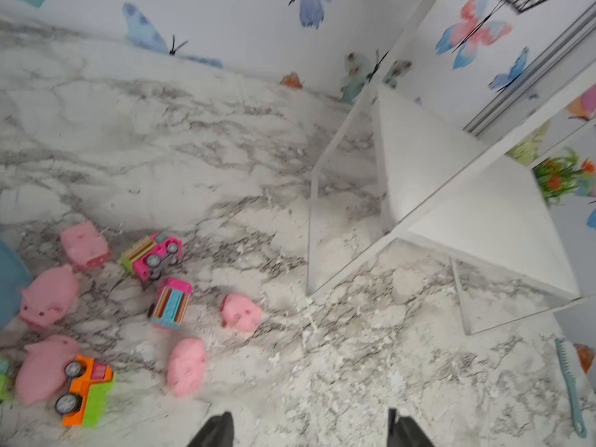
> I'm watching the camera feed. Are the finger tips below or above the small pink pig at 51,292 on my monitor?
The finger tips appear below the small pink pig at 51,292 in the photo.
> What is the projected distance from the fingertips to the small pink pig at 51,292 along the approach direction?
Approx. 0.145m.
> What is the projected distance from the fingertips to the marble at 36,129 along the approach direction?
Approx. 0.277m.
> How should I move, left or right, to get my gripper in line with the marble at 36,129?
Pretty sure it's left.
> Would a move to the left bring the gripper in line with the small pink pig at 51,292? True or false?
true
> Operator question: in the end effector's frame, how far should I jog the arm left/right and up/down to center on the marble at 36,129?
Move 0.283m to the left and 0.054m up.
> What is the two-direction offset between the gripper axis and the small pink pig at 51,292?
Move 0.208m to the left and 0.048m down.
